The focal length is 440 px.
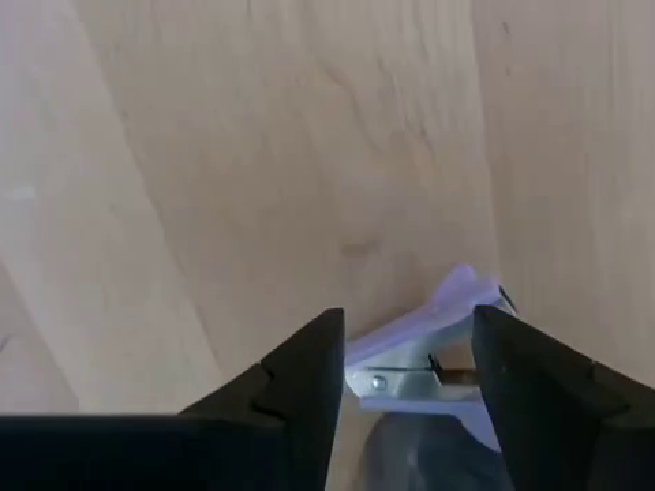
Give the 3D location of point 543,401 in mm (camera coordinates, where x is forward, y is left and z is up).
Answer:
(69, -35, -25)

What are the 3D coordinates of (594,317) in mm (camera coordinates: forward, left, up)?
(141, -90, -24)

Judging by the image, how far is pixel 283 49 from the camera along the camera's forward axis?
11.4cm

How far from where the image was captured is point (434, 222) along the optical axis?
0.130m

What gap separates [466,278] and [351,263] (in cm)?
3.5

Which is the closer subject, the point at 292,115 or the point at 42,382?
the point at 292,115

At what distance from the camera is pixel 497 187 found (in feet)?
0.413

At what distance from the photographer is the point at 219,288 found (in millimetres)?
136

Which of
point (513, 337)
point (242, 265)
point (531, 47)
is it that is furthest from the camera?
point (242, 265)

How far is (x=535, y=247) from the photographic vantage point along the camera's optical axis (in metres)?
0.132

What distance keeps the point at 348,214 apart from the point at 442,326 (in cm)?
4.1

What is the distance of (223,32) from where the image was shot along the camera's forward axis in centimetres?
11.3

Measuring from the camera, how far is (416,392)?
119 millimetres

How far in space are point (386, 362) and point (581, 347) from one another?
0.075 m

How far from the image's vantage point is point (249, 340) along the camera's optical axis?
0.468 ft

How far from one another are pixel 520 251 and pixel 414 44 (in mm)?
69

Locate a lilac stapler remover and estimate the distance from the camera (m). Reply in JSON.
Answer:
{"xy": [425, 343], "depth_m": 0.118}

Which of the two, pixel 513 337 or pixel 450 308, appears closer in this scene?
pixel 513 337
